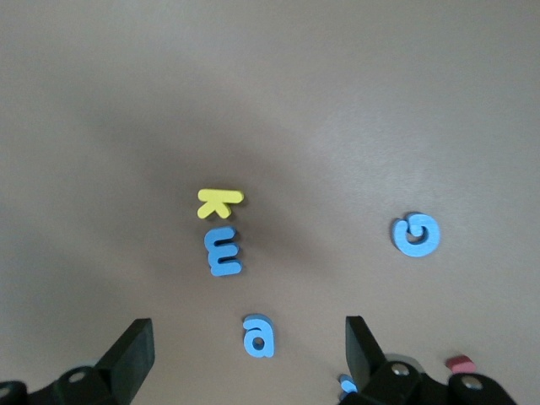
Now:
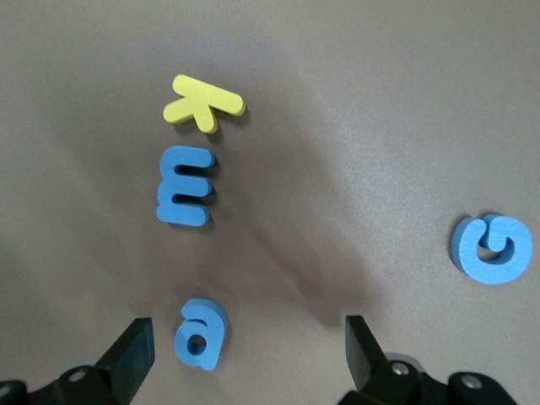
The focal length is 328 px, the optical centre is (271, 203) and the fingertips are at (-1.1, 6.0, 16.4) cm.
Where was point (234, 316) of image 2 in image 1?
[276, 319]
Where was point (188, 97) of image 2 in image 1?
[209, 201]
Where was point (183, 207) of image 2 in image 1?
[225, 264]
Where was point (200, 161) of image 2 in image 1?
[227, 235]
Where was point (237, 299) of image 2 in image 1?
[274, 309]
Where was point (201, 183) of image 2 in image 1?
[232, 247]
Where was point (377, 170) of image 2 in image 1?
[334, 205]
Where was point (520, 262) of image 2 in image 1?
[434, 239]
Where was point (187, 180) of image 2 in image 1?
[223, 248]
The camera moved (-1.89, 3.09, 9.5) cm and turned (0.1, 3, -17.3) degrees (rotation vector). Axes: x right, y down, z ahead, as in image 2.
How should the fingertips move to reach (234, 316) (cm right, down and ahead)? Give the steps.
Match in image 1: (276, 319)
Lens distortion: small
Corrected for the turn = (276, 319) rotated by (-0.1, -3, 17.3) degrees = (224, 314)
Shift in x = 224 − 234 = -10 px
Pixels from centre = 224 − 271 = -47 px
Depth = (focal length × move right − pixels from centre × move ahead) ÷ shift = (328 × (-1.89) − (-47) × 9.5) ÷ (-10) = (-619.92 − (-446.5)) ÷ (-10) = -173.42 ÷ (-10) = 17.3 cm
Right of the camera = (x − centre x) × depth ÷ focal length = (234 − 271) × 17.3 ÷ 328 = -2.0 cm
Down from the camera = (y − centre y) × depth ÷ focal length = (316 − 203) × 17.3 ÷ 328 = 6.0 cm
Offset = (right, down, depth) − fingertips = (-2.0, 6.0, 17.3) − (-1.1, 6.0, 16.4) = (-0.9, 0.0, 0.9) cm
Between the fingers? maybe
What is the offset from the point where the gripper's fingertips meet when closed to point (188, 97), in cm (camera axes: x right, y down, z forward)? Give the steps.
Match in image 1: (209, 201)
Lens distortion: small
Corrected for the turn = (209, 201) rotated by (-0.1, -3, 17.3) degrees = (195, 180)
Shift in y = 180 − 97 = 83 px
Pixels from centre = 180 − 203 = -23 px
Depth = (focal length × move down − pixels from centre × move ahead) ÷ shift = (328 × 3.09 − (-23) × 9.5) ÷ 83 = (1013.52 − (-218.5)) ÷ 83 = 1232.02 ÷ 83 = 14.8 cm
Right of the camera = (x − centre x) × depth ÷ focal length = (188 − 271) × 14.8 ÷ 328 = -3.7 cm
Down from the camera = (y − centre y) × depth ÷ focal length = (97 − 203) × 14.8 ÷ 328 = -4.8 cm
Offset = (right, down, depth) − fingertips = (-3.7, -4.8, 14.8) − (-1.1, 6.0, 16.4) = (-2.6, -10.8, -1.6) cm
Between the fingers? no
